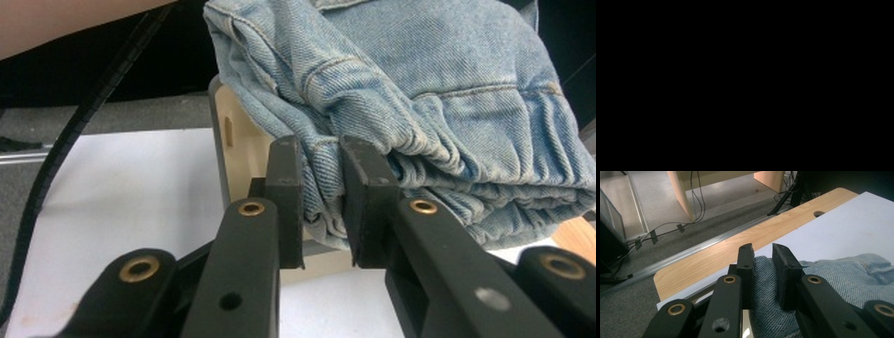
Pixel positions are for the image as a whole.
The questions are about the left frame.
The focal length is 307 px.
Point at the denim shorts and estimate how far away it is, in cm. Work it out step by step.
Location: (435, 90)
Opposite edges: (257, 125), (577, 125)
Apparent size = 577 − 257 = 320 px
Physical size ≈ 13.7 cm
Depth = focal length × physical size ÷ apparent size = 307 × 13.7 ÷ 320 = 13.1 cm
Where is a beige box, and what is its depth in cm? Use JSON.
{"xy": [242, 151], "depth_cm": 32.6}
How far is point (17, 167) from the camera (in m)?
1.056
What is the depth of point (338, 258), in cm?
24.1
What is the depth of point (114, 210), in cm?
27.8
